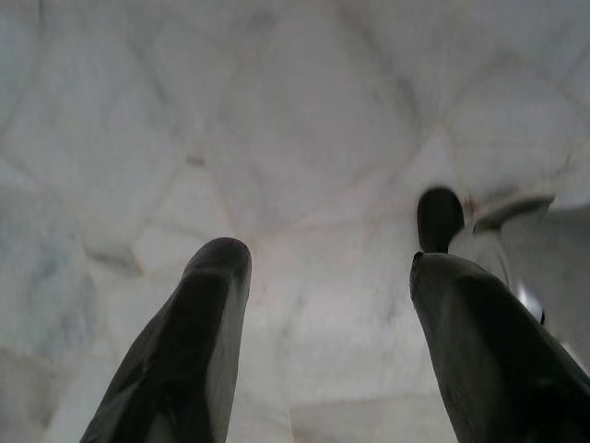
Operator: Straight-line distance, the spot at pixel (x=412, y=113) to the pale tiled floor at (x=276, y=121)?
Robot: It comes to 0.220 meters.
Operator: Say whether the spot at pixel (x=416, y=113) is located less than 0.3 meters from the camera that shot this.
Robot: No.
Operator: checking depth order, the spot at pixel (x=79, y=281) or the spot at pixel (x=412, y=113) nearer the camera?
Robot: The closer one is the spot at pixel (x=412, y=113).
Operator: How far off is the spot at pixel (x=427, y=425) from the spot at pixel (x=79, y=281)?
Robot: Around 0.680 meters.
